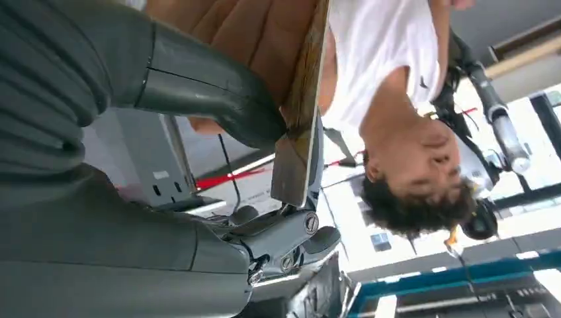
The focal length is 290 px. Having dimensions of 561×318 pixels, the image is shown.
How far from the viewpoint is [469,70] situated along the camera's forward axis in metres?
1.53

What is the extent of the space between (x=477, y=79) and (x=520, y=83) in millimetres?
1050

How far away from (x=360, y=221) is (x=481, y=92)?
3.79 metres

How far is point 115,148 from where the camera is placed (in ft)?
3.61

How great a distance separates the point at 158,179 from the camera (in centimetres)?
110.1

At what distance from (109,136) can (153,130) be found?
0.16m

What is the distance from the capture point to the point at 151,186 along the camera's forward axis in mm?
1065

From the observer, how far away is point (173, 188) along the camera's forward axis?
1132 mm

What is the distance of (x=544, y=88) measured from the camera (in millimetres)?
2152

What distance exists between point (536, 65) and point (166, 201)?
2784 mm

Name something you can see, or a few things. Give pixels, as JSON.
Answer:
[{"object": "card", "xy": [299, 126]}]

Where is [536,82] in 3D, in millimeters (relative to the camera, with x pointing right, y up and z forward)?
(1957, 600, 2168)

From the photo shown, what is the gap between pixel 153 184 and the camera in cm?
107.5

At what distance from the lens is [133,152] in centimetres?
107.3

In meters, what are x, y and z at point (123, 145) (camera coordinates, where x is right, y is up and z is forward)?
(-0.592, 0.058, 1.070)
